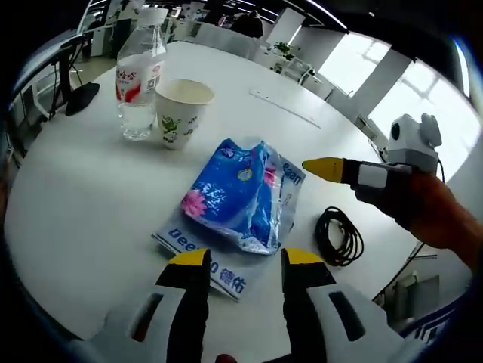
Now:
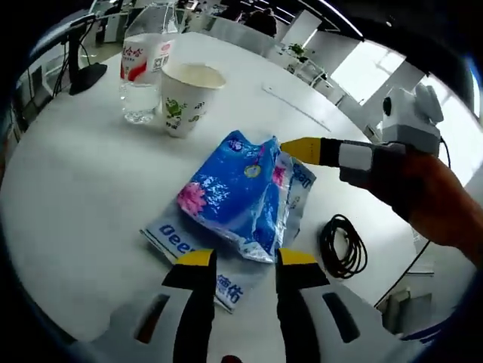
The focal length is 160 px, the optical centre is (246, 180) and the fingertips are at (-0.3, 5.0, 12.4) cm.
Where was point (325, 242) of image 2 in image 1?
[320, 233]
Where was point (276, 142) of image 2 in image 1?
[265, 146]
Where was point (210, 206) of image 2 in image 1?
[210, 209]
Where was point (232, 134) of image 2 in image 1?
[224, 142]
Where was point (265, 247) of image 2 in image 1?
[262, 241]
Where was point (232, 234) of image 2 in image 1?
[230, 231]
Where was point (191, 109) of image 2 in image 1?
[185, 124]
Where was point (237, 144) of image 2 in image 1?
[229, 151]
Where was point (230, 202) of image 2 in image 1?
[227, 204]
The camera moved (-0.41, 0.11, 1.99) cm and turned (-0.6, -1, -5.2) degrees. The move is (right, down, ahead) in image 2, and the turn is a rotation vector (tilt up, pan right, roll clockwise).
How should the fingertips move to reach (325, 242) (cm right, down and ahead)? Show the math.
Match in image 1: (320, 233)
Lens distortion: too large to triangulate
Depth ≈ 19.5 cm
Right of the camera ≈ 11.3 cm
Down from the camera ≈ 8.8 cm
From the fingertips = (right, down, depth) - fingertips = (11.3, 8.8, 19.5) - (-0.3, 5.0, 12.4) = (11.6, 3.8, 7.1) cm
Would the fingertips close on that exact spot? no
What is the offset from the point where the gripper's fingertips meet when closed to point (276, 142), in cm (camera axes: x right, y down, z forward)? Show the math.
Match in image 1: (265, 146)
Lens distortion: small
Without the rotation = (265, 146) rotated by (0.6, 1, 5.2) degrees = (271, 146)
Parallax in x = 271 - 276 = -5 px, too small to triangulate
Depth ≈ 17.8 cm
Right of the camera ≈ 3.5 cm
Down from the camera ≈ -4.3 cm
From the fingertips = (right, down, depth) - fingertips = (3.5, -4.3, 17.8) - (-0.3, 5.0, 12.4) = (3.8, -9.3, 5.4) cm
Would the fingertips close on that exact spot? no
